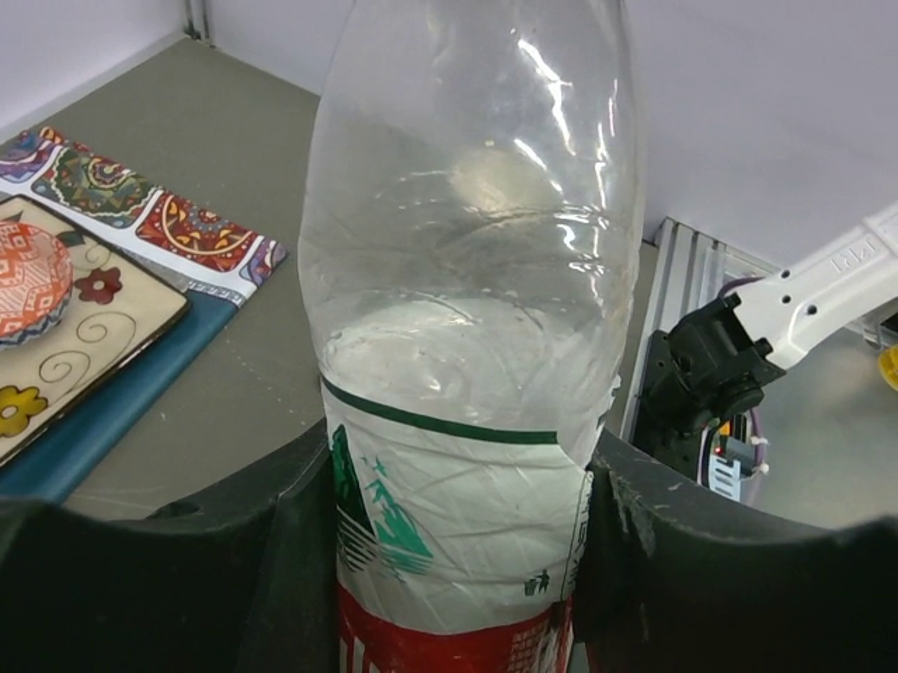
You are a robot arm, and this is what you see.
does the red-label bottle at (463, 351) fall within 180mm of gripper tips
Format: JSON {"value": true}
